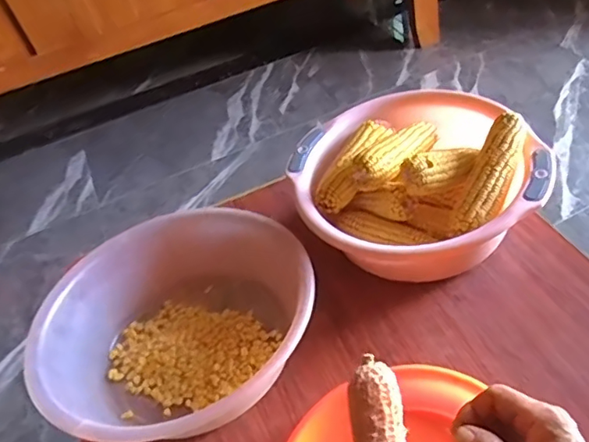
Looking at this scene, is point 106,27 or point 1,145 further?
point 1,145

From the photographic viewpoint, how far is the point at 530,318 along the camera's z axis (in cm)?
56.9

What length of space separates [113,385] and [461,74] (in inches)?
70.66

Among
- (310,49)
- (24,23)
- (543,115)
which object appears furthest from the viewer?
(310,49)

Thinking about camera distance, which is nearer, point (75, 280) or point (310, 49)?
point (75, 280)

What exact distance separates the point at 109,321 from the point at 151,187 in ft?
3.497

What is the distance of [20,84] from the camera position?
5.526 feet

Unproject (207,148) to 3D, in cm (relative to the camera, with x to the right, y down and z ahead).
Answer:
(-27.8, -23.8, 185.1)

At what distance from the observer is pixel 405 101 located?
73.2 centimetres

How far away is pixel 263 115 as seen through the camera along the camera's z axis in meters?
1.892

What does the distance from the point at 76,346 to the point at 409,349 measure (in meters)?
0.356

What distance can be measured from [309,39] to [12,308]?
1433 mm

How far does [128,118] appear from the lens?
6.765 feet

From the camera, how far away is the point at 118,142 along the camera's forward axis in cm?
194.1

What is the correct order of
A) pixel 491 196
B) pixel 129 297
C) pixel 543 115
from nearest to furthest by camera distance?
pixel 491 196 < pixel 129 297 < pixel 543 115

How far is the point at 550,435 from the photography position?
0.320 meters

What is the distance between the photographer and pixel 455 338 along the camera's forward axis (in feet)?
1.889

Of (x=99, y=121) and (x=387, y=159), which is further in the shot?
(x=99, y=121)

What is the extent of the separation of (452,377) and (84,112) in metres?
1.848

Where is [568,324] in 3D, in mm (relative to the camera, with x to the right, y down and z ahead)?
(296, 112, 551)

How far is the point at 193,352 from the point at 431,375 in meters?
0.262

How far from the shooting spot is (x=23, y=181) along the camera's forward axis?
1797 mm

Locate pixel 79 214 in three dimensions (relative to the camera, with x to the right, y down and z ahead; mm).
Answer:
(-592, -18, 1625)
